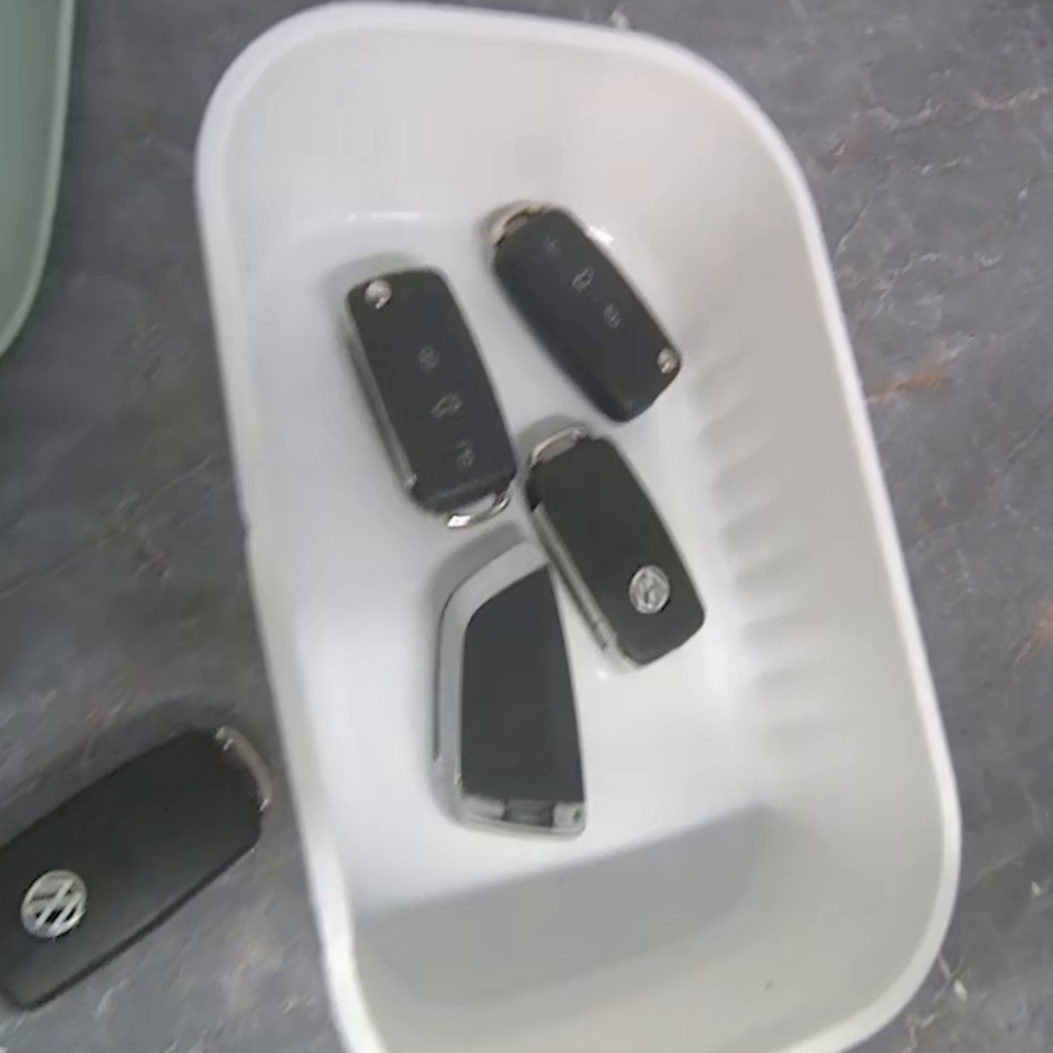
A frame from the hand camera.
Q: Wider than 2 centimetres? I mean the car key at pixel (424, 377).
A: Yes
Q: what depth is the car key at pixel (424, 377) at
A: 10.2 inches
